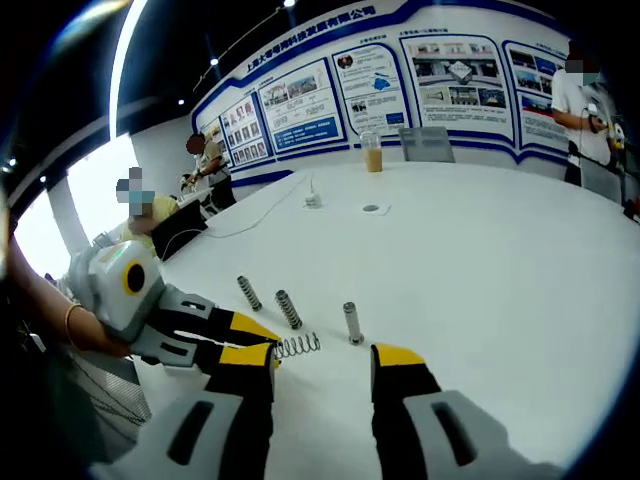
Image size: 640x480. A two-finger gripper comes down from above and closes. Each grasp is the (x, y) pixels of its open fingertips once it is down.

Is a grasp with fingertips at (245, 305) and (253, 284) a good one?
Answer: Yes

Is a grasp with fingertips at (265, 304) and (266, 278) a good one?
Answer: No

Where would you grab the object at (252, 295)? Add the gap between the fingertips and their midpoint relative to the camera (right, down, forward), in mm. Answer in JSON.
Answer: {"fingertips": [[239, 296], [260, 291]], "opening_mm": 34, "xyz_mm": [-105, 68, 282]}

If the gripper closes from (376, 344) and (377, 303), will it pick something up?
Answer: No

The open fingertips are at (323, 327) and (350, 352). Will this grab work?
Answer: No

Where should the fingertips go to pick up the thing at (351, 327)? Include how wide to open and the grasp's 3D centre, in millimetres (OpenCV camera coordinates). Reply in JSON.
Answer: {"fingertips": [[339, 315], [368, 336]], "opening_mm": 43, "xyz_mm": [30, 80, 202]}

